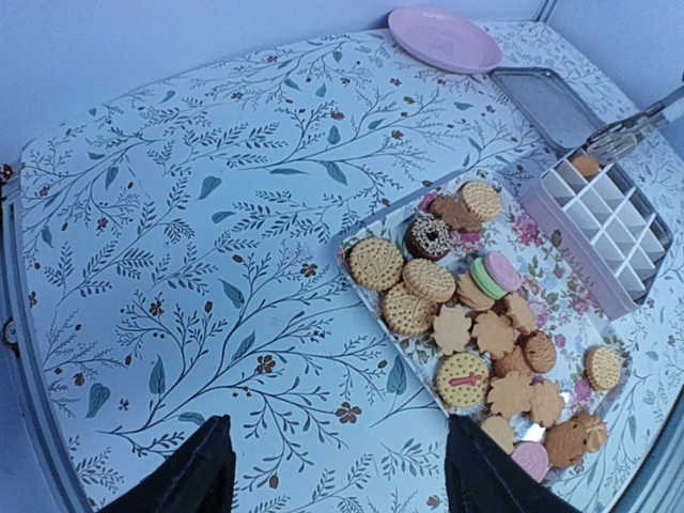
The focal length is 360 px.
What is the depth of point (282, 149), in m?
0.38
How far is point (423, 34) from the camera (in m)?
0.53
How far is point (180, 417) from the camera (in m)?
0.25
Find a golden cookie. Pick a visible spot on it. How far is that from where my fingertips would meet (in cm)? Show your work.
Where the fingertips would meet: pixel (340, 435), depth ≈ 9.4 cm
Golden cookie: pixel (409, 314), depth ≈ 29.5 cm
Forward = object depth - fingertip depth = 29.5 - 9.4 = 20.1 cm
Right of the fingertips ≈ 5.8 cm
Down from the fingertips ≈ 0.0 cm
Total distance = sqrt(forward^2 + right^2 + down^2) = sqrt(20.1^2 + 5.8^2 + 0.0^2) = 20.9 cm
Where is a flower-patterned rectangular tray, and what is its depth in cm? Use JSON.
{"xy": [569, 314], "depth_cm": 32.6}
